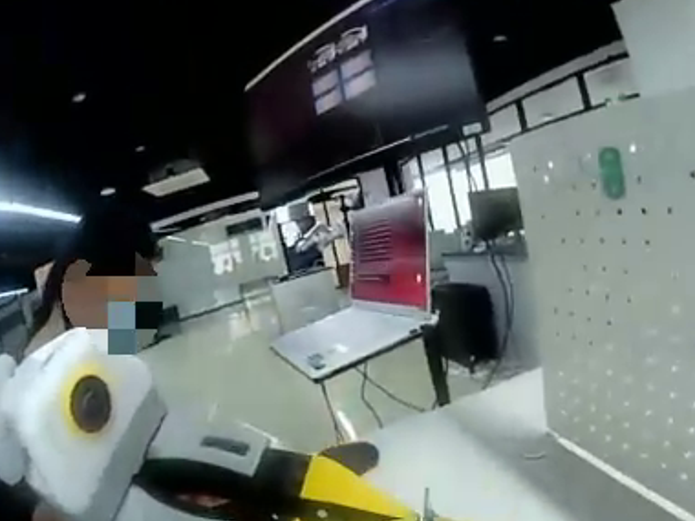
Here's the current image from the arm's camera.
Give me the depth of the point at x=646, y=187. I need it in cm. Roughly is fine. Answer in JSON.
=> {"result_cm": 23}
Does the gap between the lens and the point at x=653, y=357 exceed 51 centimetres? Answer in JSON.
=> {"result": false}
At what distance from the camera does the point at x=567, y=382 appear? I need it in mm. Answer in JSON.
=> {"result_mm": 363}
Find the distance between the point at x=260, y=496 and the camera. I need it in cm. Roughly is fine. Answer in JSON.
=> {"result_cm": 13}
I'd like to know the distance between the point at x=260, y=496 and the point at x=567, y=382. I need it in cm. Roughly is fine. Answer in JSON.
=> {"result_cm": 37}
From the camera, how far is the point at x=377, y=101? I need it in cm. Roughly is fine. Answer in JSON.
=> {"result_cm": 66}
